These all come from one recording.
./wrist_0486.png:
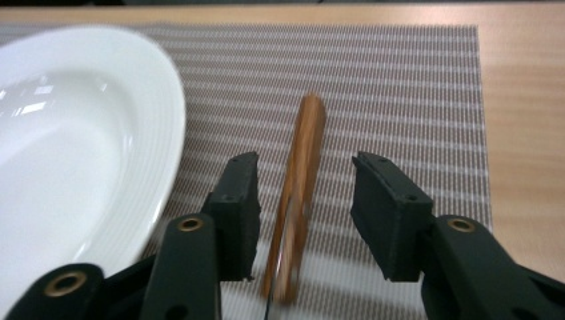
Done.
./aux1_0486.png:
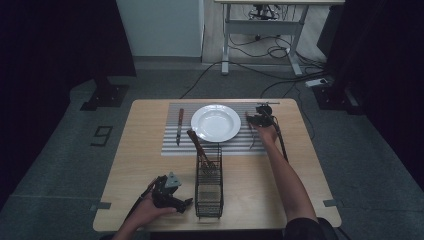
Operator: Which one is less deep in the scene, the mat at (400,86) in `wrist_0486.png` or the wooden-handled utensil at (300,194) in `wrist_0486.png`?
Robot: the wooden-handled utensil
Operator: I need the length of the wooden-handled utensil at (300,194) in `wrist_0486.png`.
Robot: approximately 4 inches
